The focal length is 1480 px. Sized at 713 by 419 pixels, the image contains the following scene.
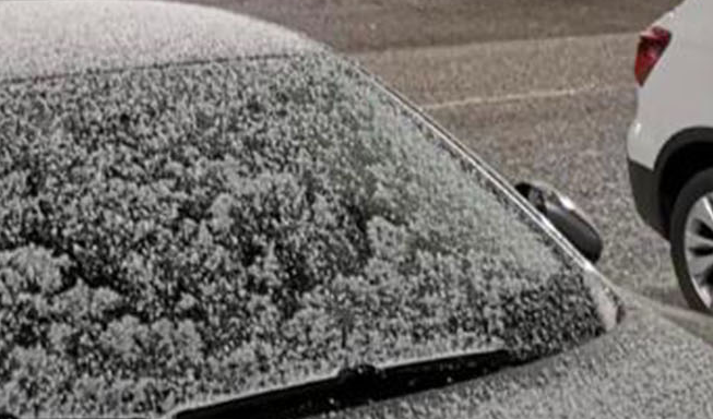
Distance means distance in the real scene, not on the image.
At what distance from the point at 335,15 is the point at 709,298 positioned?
10.7 m

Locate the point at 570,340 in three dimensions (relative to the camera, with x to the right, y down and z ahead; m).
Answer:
(0.43, 0.27, 3.08)

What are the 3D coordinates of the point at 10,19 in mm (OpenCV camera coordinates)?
(-844, -467, 3578)

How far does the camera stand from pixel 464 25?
53.2 feet

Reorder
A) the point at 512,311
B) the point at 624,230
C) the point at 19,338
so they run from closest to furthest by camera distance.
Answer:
the point at 19,338
the point at 512,311
the point at 624,230

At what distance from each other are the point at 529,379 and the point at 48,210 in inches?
38.7

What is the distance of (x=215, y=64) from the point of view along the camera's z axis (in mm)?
3394

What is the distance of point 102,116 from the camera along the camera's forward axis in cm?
310

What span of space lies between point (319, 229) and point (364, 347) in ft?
1.22

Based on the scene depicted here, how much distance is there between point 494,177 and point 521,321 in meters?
0.61

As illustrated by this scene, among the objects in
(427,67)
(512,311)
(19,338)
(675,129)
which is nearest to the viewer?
(19,338)

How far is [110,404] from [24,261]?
1.23 feet

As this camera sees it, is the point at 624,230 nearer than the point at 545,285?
No

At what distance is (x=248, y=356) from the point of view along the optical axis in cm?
274

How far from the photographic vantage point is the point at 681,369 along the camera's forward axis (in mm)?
2993

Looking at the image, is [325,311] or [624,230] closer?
[325,311]

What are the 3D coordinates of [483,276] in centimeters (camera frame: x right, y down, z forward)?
(27, 14, 318)

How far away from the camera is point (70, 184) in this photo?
293 centimetres

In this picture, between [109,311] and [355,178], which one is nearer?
[109,311]

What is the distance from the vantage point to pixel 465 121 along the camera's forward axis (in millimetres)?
10734

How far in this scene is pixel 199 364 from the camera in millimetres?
2682

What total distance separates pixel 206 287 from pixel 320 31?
1295 cm

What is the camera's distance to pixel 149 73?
10.7ft
